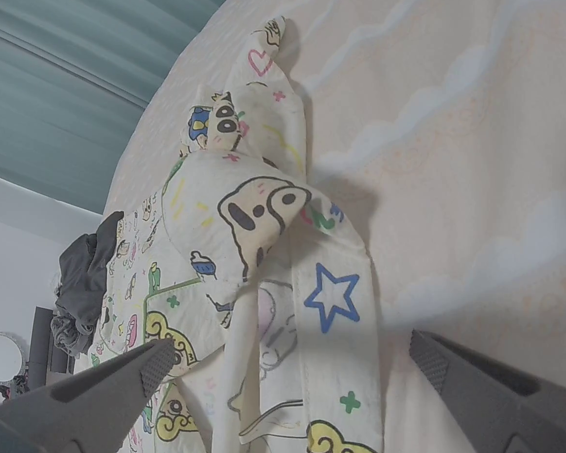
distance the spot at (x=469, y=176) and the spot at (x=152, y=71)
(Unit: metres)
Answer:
Roughly 1.773 metres in a straight line.
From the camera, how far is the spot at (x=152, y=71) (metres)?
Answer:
Estimated at 1.295 metres.
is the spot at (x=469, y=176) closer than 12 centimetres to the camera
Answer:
yep
